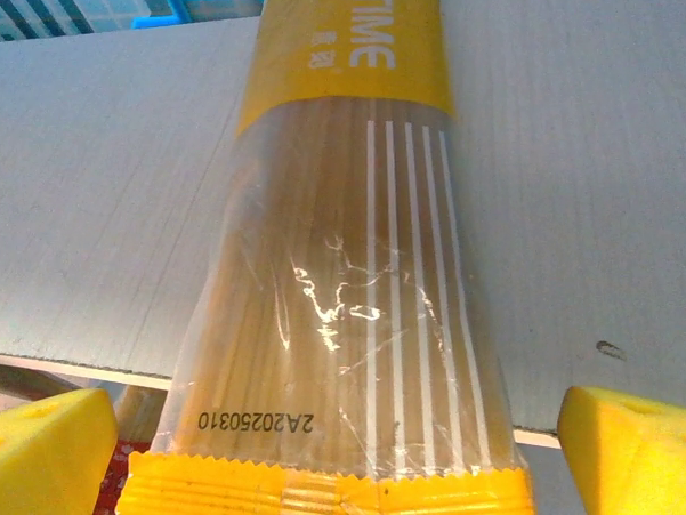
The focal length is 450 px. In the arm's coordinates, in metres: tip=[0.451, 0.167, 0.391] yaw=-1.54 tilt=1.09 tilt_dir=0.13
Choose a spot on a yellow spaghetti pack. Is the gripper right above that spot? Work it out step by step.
Yellow spaghetti pack: pixel (336, 388)
Where the gripper would land: (337, 414)
Error right in the picture ≈ 0.000 m
Error up in the picture ≈ 0.006 m
Picture right, in the arm's axes = (cos(yaw), sin(yaw)) = (cos(-1.54), sin(-1.54)) = (0.031, -1.000)
Picture up, in the arm's axes = (-sin(yaw), cos(yaw)) = (1.000, 0.031)
Move = error right * picture right + error up * picture up = 0.000 * (0.031, -1.000) + 0.006 * (1.000, 0.031) = (0.006, 0.000) m
New position = tip + move = (0.451, 0.167) + (0.006, 0.000) = (0.457, 0.167) m
Distance to move = sqrt(0.006^2 + 0.000^2) = 0.006 m
Lined up (within 0.02 m)? 0.006 < 0.02, so yes
